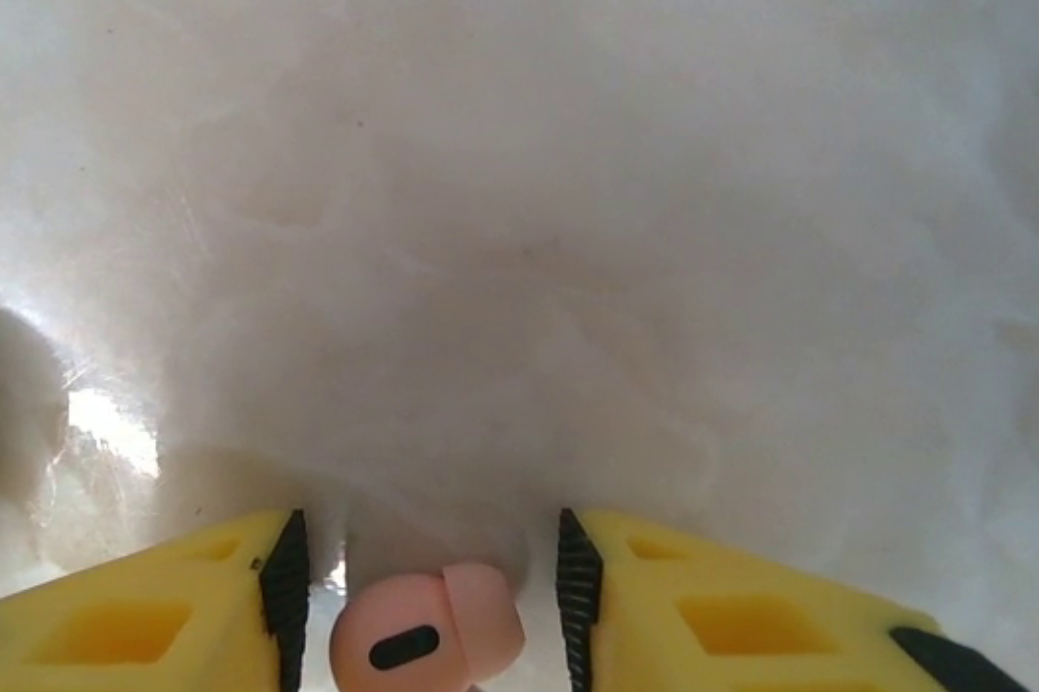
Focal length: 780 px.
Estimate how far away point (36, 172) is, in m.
0.082
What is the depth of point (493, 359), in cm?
8.8
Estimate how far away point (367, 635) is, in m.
0.086
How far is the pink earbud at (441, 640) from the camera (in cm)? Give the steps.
Actual size ≈ 2.2 cm
Edge pixels: (334, 668), (519, 621)
Size in the image = √((519 - 334)² + (668 - 621)²) = 191 px
Depth = focal length × actual size / size in the image = 780 × 2.2 / 191 = 9.0 cm
